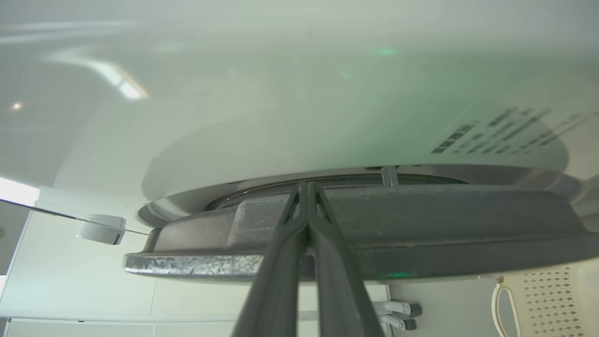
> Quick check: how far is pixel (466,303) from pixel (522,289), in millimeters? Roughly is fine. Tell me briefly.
The 3D distance between pixel (466,303) and pixel (522,289) comes to 230 mm.
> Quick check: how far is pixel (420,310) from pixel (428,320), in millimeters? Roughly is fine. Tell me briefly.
The 3D distance between pixel (420,310) and pixel (428,320) comes to 41 mm.
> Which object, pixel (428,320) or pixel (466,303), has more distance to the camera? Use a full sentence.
Seen from the camera, of pixel (428,320) and pixel (466,303) the further one is pixel (428,320).
